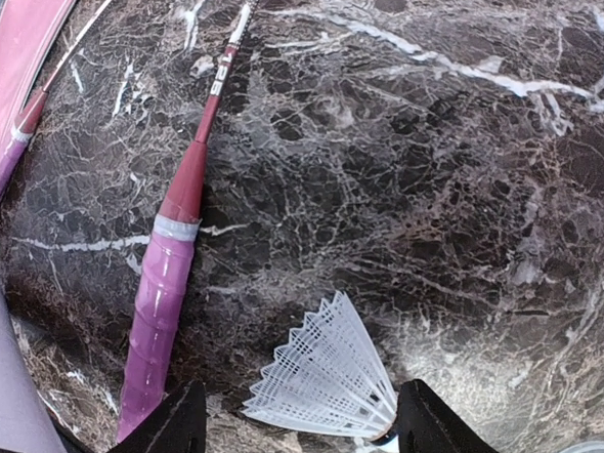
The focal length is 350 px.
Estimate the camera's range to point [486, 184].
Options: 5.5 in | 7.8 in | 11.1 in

5.5 in

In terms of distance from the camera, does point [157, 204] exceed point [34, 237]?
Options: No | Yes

No

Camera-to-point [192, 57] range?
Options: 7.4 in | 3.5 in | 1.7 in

7.4 in

